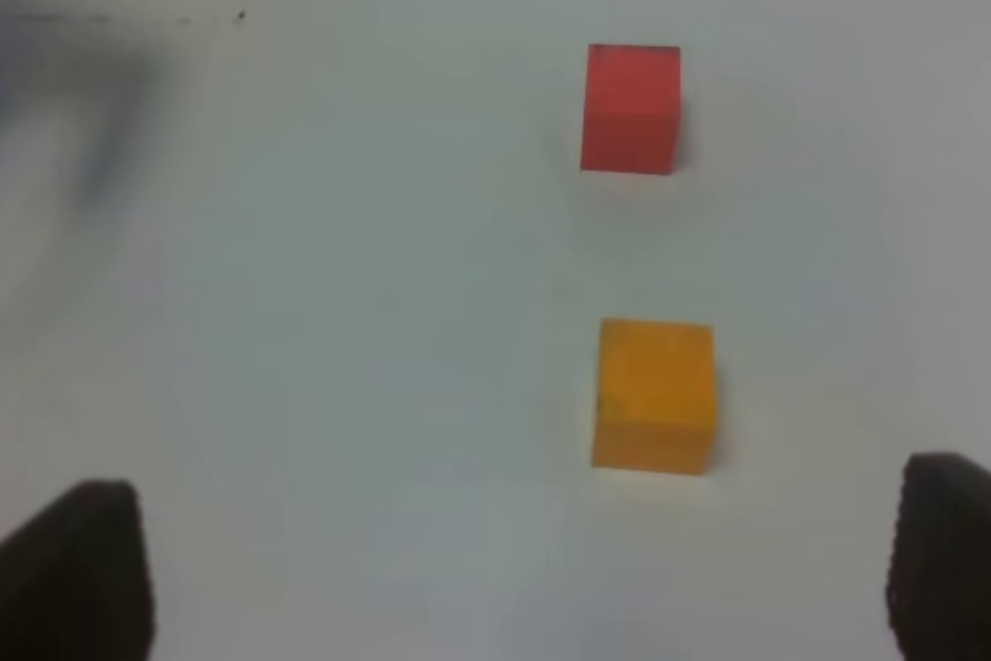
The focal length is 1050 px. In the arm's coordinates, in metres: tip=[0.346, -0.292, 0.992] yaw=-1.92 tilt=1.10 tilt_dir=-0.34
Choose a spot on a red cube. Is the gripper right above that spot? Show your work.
Red cube: at (631, 104)
Where the gripper would land: below the image
Error right in the image ≈ 0.071 m
Error up in the image ≈ 0.275 m
Image right, in the arm's axes = (cos(yaw), sin(yaw)) = (cos(-1.92), sin(-1.92)) = (-0.342, -0.940)
Image up, in the arm's axes = (-sin(yaw), cos(yaw)) = (0.940, -0.342)
Move = error right × image right + error up × image up = 0.071 × (-0.342, -0.940) + 0.275 × (0.940, -0.342) = (0.234, -0.161) m
New position = tip + move = (0.346, -0.292) + (0.234, -0.161) = (0.580, -0.453) m
Distance to move = √(0.234² + (-0.161)²) = 0.284 m
Lined up (within 0.02 m)? 0.284 ≥ 0.02, so no
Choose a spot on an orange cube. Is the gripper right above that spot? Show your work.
Orange cube: at (656, 394)
Where the gripper would land: below the image
Error right in the image ≈ 0.065 m
Error up in the image ≈ 0.137 m
Image right, in the arm's axes = (cos(yaw), sin(yaw)) = (cos(-1.92), sin(-1.92)) = (-0.342, -0.940)
Image up, in the arm's axes = (-sin(yaw), cos(yaw)) = (0.940, -0.342)
Move = error right × image right + error up × image up = 0.065 × (-0.342, -0.940) + 0.137 × (0.940, -0.342) = (0.107, -0.108) m
New position = tip + move = (0.346, -0.292) + (0.107, -0.108) = (0.453, -0.400) m
Distance to move = √(0.107² + (-0.108)²) = 0.152 m
Lined up (within 0.02 m)? 0.152 ≥ 0.02, so no
